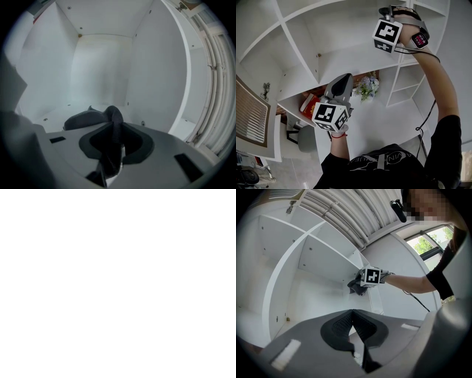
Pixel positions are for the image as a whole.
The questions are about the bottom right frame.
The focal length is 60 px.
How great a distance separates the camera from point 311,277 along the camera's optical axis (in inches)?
12.85

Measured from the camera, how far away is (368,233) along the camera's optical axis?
1.199m

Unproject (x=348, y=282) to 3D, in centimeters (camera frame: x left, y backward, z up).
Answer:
(4.4, -49.4, 0.3)

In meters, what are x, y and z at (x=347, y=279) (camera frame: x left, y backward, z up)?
(0.045, -0.472, 0.034)

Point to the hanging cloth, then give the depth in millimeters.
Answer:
[356,287], 382 millimeters

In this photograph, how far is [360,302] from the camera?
14.49 inches

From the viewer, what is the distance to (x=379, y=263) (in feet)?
3.460

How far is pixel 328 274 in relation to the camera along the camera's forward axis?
0.379m

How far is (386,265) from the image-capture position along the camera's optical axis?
37.24 inches

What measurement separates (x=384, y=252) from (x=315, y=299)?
138.8 cm

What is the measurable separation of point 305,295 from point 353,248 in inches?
23.68

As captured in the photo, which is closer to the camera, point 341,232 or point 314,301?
point 314,301

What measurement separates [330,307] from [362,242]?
1.538 metres

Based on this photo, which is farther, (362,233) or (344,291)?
(362,233)

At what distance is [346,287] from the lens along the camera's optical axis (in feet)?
1.611

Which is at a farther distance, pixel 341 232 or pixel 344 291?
pixel 341 232

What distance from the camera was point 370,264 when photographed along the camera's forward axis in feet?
3.865

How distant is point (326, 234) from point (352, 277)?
1.478ft
